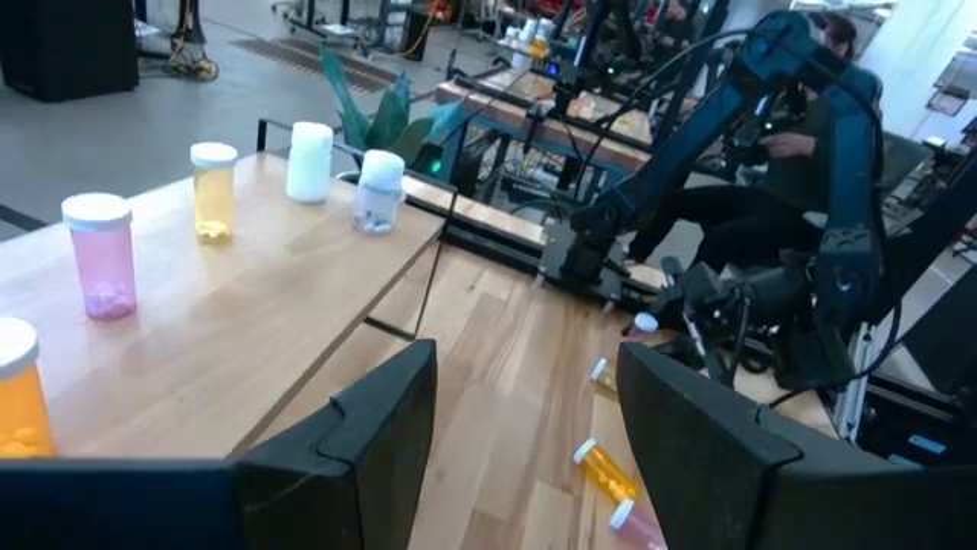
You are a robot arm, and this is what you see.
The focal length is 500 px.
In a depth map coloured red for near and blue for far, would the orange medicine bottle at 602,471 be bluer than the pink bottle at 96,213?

yes

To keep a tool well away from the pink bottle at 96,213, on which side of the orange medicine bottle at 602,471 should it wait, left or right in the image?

right

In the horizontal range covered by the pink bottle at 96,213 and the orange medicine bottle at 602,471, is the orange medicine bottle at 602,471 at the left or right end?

right

